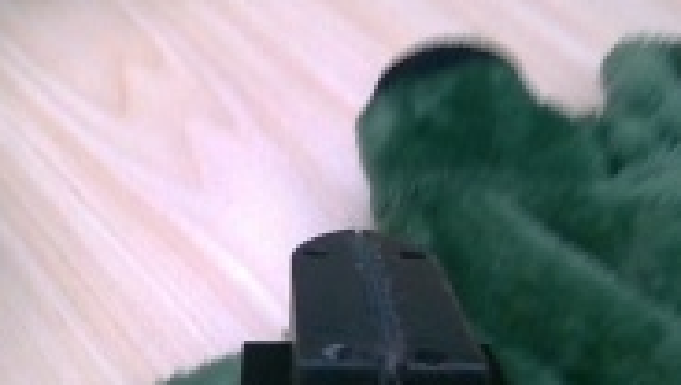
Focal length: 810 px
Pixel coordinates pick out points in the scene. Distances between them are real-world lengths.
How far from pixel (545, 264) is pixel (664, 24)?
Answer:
16.8 cm.
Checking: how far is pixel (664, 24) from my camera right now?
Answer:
27.4 cm.
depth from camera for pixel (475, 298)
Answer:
14.1 cm.
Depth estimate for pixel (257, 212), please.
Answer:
22.5 cm.
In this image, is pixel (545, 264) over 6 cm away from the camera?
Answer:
Yes.
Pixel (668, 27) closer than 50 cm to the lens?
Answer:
Yes.
